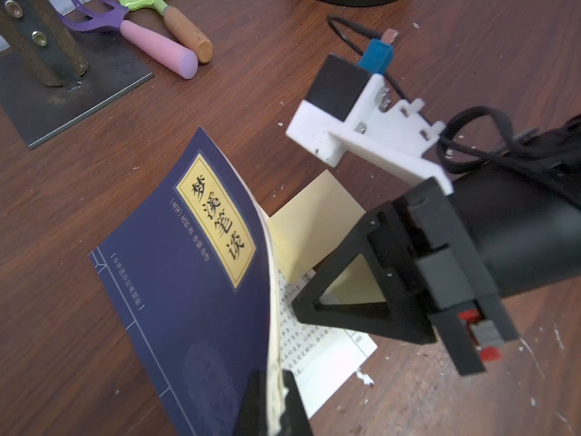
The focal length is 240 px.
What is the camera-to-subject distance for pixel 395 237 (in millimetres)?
124

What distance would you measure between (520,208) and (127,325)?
229mm

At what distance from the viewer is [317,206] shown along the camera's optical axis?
21.0 centimetres

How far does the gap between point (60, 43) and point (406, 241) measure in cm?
34.1

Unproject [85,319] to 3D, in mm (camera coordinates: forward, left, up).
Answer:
(165, 150, -70)

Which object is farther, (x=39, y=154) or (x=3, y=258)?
(x=39, y=154)

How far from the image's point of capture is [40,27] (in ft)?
0.689

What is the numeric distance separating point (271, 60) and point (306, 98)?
18.0cm

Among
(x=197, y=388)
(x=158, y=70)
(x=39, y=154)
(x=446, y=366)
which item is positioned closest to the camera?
(x=197, y=388)

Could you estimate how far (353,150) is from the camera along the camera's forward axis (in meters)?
0.139

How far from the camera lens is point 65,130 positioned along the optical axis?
232mm

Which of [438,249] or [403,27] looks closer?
[438,249]

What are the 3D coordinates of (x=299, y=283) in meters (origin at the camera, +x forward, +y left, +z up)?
(0.184, -0.006, -0.047)

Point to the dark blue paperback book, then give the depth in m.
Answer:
[189, 302], 0.166 m

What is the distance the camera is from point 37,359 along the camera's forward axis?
153 millimetres

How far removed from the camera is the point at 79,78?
251mm

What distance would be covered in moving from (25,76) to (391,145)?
38.0cm

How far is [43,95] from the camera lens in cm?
24.4
